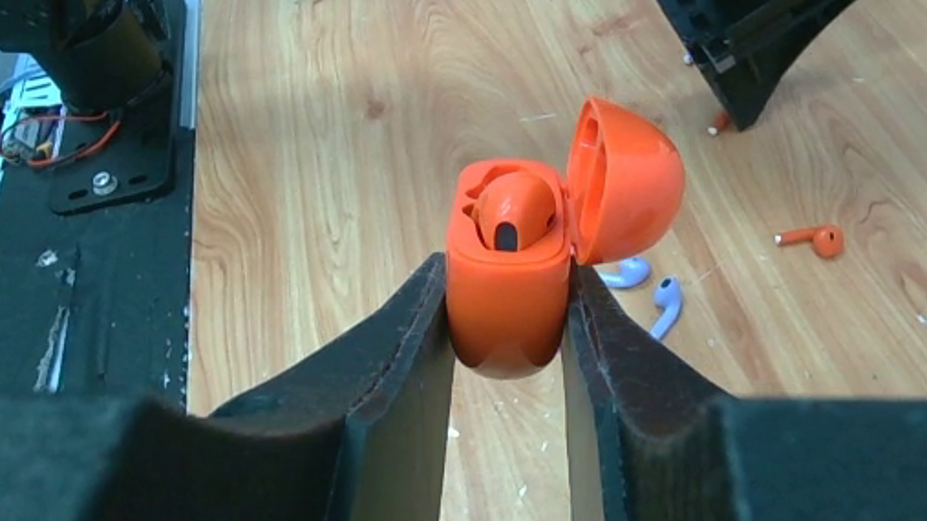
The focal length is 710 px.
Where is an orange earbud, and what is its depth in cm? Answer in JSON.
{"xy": [825, 238], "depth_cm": 35.9}
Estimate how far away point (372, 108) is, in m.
0.455
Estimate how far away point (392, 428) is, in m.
0.079
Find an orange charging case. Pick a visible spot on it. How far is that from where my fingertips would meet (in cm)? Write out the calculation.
Where the fingertips would meet: pixel (510, 274), depth ≈ 14.9 cm
Orange charging case: pixel (606, 212), depth ≈ 10.7 cm
Ahead = object depth - fingertip depth = 10.7 - 14.9 = -4.2 cm
Right of the fingertips ≈ 1.6 cm
Down from the fingertips ≈ -1.5 cm
Total distance = √(ahead² + right² + down²) = √((-4.2)² + 1.6² + (-1.5)²) = 4.7 cm
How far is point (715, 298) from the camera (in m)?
0.355
